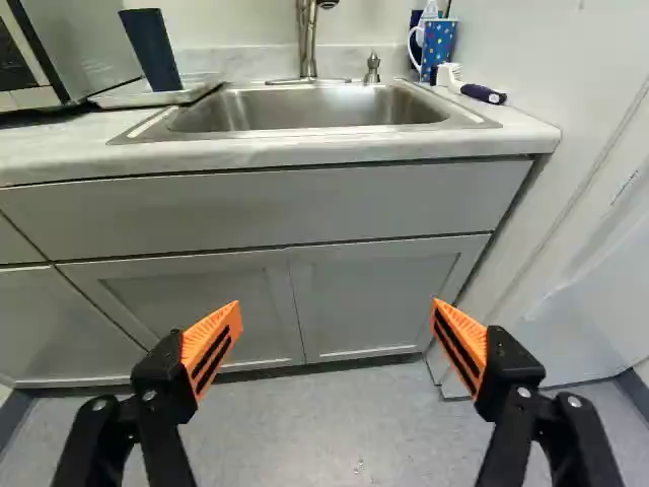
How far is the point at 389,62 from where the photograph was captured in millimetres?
787

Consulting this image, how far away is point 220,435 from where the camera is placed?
822 millimetres

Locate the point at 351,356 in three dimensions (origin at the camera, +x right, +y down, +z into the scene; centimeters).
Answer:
(6.4, 38.4, 89.4)

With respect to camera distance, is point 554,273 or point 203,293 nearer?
point 554,273

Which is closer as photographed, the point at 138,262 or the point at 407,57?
the point at 138,262

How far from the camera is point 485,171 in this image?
42.4cm

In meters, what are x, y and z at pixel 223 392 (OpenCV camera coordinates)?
(-0.421, 0.532, 0.920)

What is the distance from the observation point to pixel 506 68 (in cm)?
49.0

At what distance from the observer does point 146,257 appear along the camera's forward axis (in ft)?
1.580

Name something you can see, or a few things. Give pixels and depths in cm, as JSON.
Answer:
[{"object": "shallow tray", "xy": [143, 98], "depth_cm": 51.8}, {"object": "dark blue cup", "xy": [155, 52], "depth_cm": 53.1}, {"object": "dark-handled brush", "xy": [482, 93], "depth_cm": 52.8}, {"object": "blue patterned mug", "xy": [438, 46], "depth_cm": 64.7}, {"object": "faucet", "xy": [309, 35], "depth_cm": 73.5}, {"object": "sink cabinet", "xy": [365, 294], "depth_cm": 64.7}]

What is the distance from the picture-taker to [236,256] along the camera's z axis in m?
0.500

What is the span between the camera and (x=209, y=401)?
0.896m

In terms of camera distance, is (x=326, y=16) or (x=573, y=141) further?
(x=326, y=16)

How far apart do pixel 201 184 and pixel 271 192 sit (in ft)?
0.354

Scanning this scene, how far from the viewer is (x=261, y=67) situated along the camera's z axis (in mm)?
770

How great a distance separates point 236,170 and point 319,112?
496 mm

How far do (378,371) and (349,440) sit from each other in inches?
10.19

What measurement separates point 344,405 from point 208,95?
1066 mm
